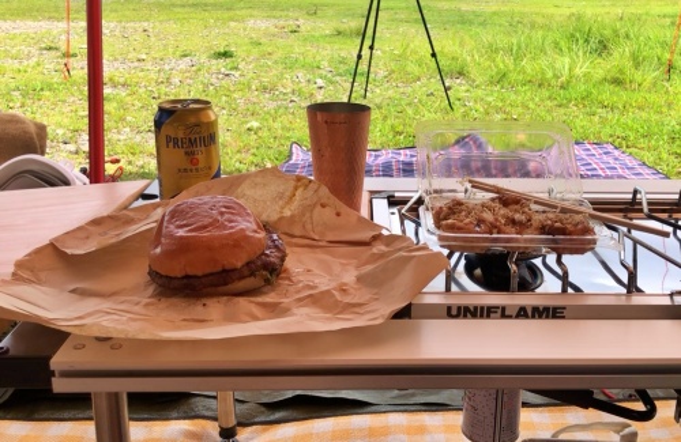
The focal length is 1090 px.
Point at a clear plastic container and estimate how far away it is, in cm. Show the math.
Location: (500, 170)
Edges: (418, 157), (604, 226)
Span in pixels = √((604 − 418)² + (226 − 157)²) = 198 px
True span ≈ 21.0 cm
Distance = focal length × true span / span in pixels = 1090 × 21.0 / 198 = 115.6 cm
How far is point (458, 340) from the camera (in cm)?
86.2
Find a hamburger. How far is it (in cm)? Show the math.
Location: (214, 248)
Edges: (150, 244), (285, 253)
Span in pixels = √((285 − 150)² + (253 − 244)²) = 135 px
True span ≈ 11.4 cm
Distance = focal length × true span / span in pixels = 1090 × 11.4 / 135 = 92.0 cm
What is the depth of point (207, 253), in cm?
90.4
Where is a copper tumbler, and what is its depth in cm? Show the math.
Location: (339, 148)
Edges: (334, 102), (347, 206)
Span in pixels = √((347 − 334)² + (206 − 102)²) = 105 px
True span ≈ 10.3 cm
Distance = focal length × true span / span in pixels = 1090 × 10.3 / 105 = 106.9 cm
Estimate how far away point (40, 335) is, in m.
0.87
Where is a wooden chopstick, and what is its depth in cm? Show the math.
Location: (567, 208)
Edges: (466, 178), (668, 235)
Span in pixels = √((668 − 466)² + (235 − 178)²) = 210 px
True span ≈ 19.7 cm
Distance = focal length × true span / span in pixels = 1090 × 19.7 / 210 = 102.3 cm
